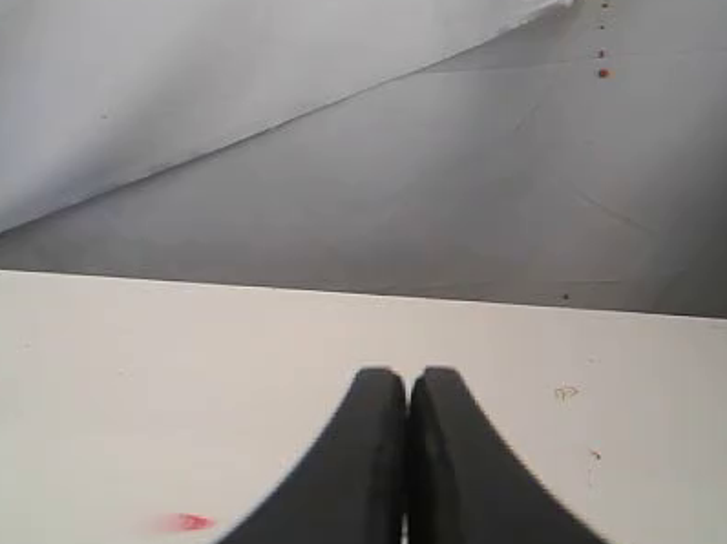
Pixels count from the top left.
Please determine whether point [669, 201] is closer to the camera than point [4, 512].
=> No
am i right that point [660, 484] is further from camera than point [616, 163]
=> No
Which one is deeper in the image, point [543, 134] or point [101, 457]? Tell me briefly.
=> Given point [101, 457] and point [543, 134], the farther one from the lens is point [543, 134].
